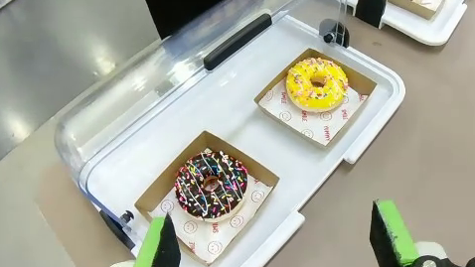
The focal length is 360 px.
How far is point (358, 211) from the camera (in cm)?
44.7
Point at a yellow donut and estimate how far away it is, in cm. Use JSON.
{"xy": [316, 81], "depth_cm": 55.2}
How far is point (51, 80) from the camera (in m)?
1.88
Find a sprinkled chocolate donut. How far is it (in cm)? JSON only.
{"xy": [211, 186], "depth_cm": 43.6}
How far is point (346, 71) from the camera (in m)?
0.56
